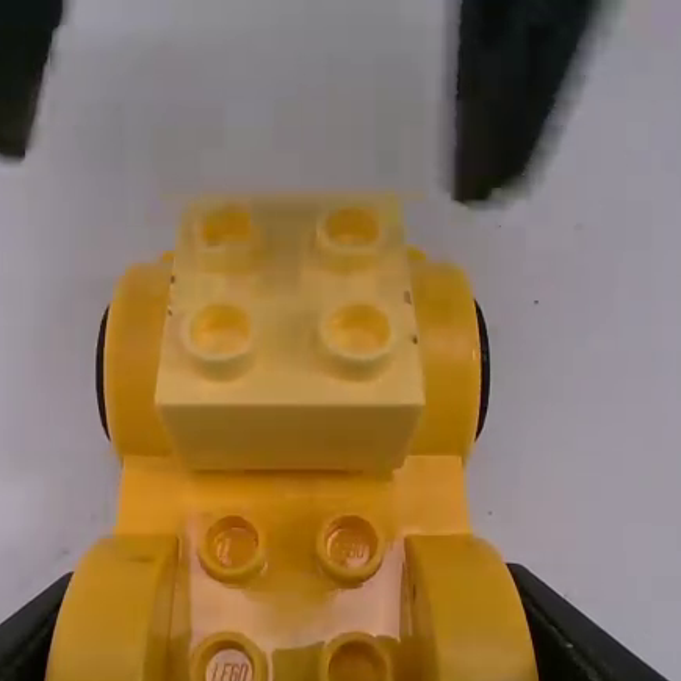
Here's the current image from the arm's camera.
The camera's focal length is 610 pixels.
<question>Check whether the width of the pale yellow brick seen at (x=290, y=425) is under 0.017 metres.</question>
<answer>No.</answer>
